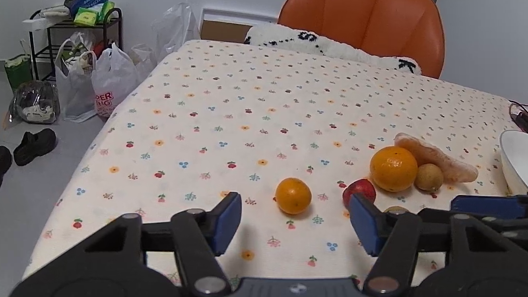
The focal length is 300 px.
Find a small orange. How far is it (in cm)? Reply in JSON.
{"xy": [293, 195], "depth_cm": 19.1}
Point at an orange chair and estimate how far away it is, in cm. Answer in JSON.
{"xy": [364, 18], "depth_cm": 82.0}
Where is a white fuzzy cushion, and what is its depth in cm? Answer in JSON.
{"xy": [332, 47], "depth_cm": 75.4}
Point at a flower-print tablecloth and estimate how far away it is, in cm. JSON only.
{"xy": [261, 109], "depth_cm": 30.7}
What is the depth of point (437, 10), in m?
0.736
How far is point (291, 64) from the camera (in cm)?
43.9
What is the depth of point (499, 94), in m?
1.108
